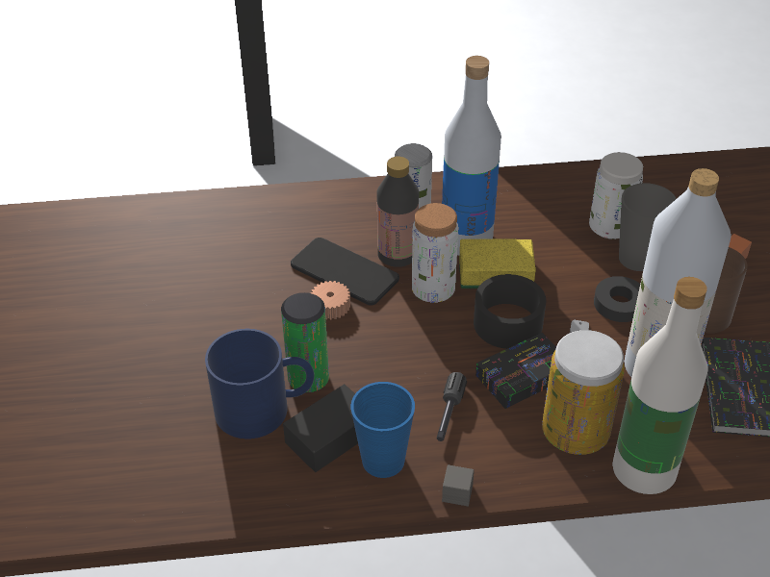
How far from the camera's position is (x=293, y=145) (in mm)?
2866

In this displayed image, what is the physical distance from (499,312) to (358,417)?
31.3 cm

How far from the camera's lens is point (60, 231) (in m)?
1.648

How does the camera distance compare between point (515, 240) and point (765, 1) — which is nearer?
point (515, 240)

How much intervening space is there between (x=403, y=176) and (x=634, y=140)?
1.528 m

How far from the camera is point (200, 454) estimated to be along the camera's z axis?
1.353 metres

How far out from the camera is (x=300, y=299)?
4.437 ft

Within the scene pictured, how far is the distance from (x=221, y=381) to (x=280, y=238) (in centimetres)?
37.8

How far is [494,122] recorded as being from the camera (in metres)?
1.480

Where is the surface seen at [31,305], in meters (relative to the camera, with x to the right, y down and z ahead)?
(-0.486, 0.023, 1.537)

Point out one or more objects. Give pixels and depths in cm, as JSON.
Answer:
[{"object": "mug", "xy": [255, 398], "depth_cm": 132.0}, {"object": "box", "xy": [322, 429], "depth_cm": 133.0}]

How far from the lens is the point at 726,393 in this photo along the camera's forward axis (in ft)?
4.591

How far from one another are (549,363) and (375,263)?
30.4 cm

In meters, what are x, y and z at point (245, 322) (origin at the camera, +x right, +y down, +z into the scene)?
(-0.188, 0.046, 1.512)

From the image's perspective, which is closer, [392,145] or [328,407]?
[328,407]

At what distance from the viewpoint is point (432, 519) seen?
1285mm

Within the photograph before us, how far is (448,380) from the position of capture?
1414mm

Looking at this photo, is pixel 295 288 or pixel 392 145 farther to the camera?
pixel 392 145
